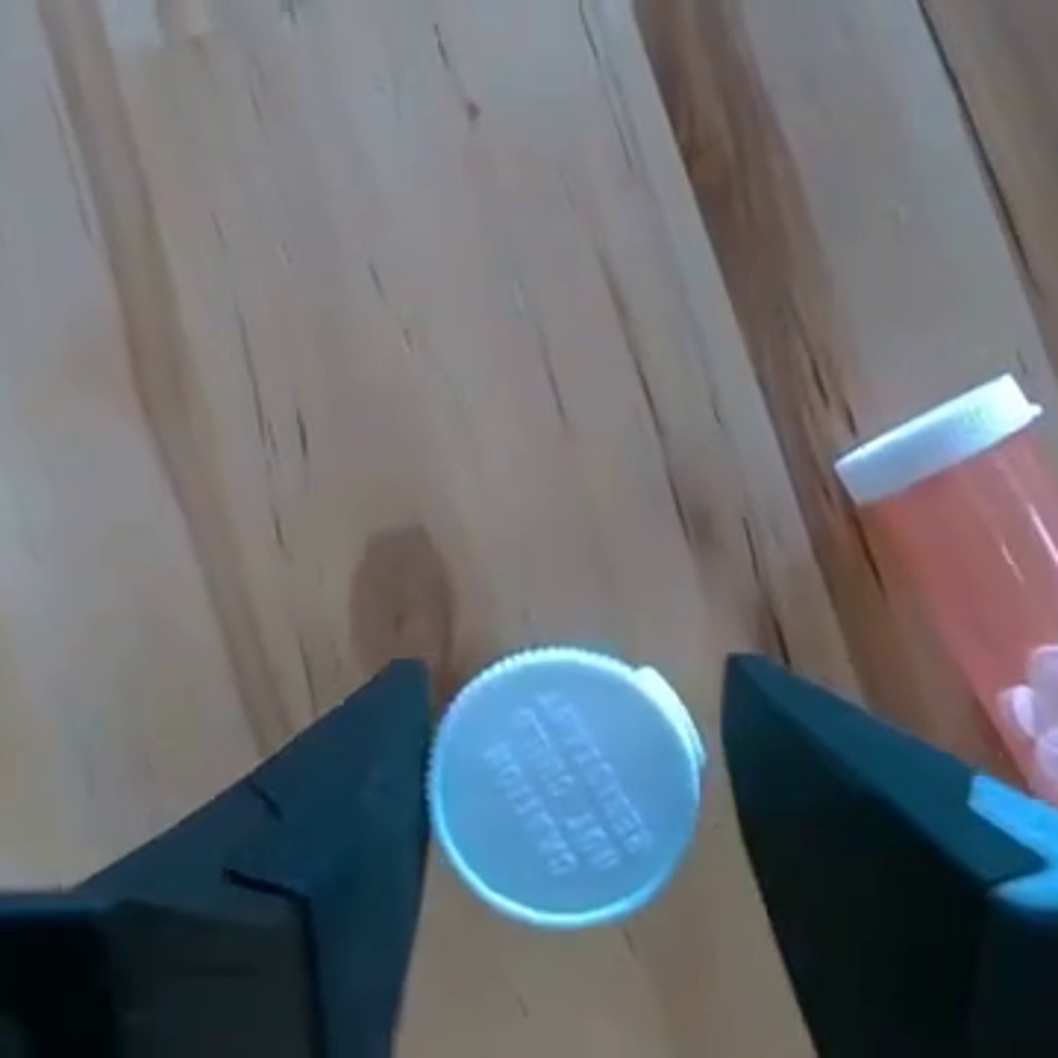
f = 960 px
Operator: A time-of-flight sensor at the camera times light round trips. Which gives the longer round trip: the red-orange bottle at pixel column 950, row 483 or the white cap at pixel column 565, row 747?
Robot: The red-orange bottle.
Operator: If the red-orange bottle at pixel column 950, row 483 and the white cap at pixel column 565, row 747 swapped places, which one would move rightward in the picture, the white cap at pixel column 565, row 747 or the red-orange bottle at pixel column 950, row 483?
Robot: The white cap.
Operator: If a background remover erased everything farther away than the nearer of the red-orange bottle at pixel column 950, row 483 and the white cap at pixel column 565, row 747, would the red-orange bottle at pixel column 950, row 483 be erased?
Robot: Yes.
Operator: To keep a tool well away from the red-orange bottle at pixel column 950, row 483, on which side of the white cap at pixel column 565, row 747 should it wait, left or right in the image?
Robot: Left.
